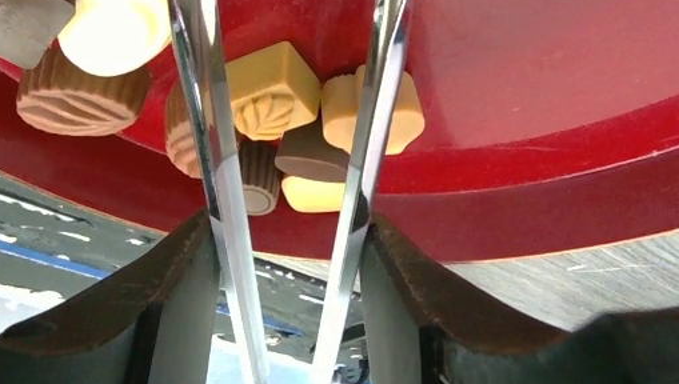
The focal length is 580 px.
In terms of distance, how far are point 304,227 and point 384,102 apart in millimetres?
97

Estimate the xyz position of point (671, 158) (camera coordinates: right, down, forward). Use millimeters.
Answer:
(111, -12, 200)

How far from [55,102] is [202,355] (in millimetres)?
84

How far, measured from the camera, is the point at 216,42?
0.109 metres

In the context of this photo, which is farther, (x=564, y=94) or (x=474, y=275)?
(x=474, y=275)

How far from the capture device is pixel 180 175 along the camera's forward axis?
0.196 m

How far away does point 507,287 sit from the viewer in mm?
319

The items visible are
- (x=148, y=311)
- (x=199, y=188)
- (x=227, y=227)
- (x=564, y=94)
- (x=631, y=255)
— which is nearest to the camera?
(x=148, y=311)

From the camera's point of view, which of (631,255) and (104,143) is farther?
(631,255)

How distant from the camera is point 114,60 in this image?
0.442ft

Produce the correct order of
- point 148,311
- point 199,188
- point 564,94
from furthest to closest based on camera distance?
1. point 199,188
2. point 564,94
3. point 148,311

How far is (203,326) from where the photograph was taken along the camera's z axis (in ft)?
0.366

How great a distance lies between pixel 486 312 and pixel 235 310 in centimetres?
7.7

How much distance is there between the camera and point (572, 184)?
21.2 centimetres

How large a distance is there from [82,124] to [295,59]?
6.1cm

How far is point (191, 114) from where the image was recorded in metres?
0.114

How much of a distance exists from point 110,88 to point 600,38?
0.131m

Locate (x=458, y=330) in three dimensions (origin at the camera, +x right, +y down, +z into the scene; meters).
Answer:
(0.014, 0.017, 0.073)

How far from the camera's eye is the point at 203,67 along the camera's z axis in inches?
4.28

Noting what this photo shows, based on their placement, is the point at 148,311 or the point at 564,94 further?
the point at 564,94

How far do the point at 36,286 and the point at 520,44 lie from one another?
26.4 cm

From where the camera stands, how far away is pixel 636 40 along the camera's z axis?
0.157m

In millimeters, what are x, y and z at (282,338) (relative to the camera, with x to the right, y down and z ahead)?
(-37, 91, 369)
